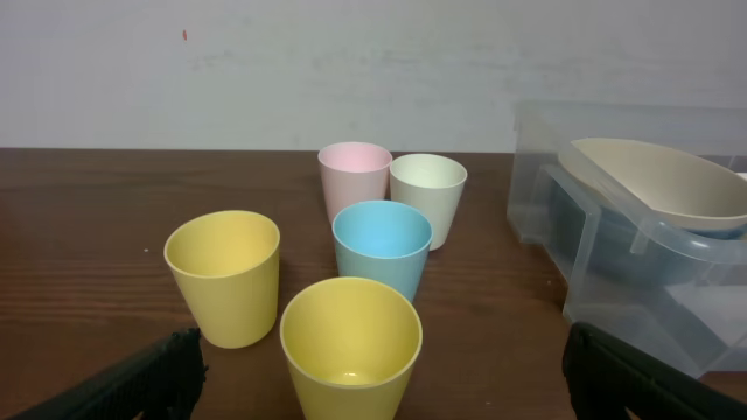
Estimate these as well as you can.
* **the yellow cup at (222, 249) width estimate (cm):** 6
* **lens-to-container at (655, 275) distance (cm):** 24
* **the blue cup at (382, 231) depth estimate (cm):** 32
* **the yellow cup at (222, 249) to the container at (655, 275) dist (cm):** 30
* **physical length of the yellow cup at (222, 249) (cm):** 10
